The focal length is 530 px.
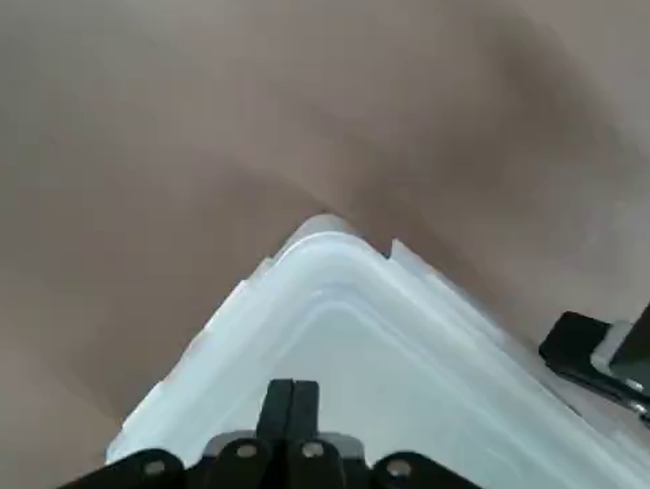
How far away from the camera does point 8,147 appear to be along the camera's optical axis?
0.28 metres

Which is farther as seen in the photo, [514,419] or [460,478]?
[514,419]

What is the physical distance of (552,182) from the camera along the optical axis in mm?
280

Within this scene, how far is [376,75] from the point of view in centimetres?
26.9

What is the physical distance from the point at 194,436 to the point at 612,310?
235 mm

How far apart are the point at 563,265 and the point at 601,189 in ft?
0.15

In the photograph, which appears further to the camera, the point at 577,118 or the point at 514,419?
the point at 577,118

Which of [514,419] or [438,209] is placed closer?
[514,419]

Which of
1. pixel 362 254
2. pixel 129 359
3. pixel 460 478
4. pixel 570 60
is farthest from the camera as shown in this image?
pixel 129 359

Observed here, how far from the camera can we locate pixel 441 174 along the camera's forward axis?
0.28m

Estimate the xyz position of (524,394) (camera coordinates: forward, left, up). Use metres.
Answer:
(0.178, -0.067, -0.051)

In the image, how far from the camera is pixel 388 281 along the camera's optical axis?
17.2 centimetres

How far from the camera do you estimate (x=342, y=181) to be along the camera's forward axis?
279 mm

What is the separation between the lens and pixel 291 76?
0.27 metres

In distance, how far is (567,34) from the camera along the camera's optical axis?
0.869 ft

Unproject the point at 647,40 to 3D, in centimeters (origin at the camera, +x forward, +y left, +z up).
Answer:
(26.6, -16.5, 10.4)

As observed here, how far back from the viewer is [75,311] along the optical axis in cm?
29.3

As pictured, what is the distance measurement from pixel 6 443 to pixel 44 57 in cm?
22.2

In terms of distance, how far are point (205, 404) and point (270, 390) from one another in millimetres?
57

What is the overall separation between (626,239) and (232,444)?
0.26 meters

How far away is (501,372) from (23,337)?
259 millimetres

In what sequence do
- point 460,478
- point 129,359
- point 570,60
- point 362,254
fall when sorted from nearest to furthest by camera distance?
point 460,478
point 362,254
point 570,60
point 129,359

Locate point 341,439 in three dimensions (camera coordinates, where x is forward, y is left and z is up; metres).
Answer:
(0.121, -0.004, -0.045)
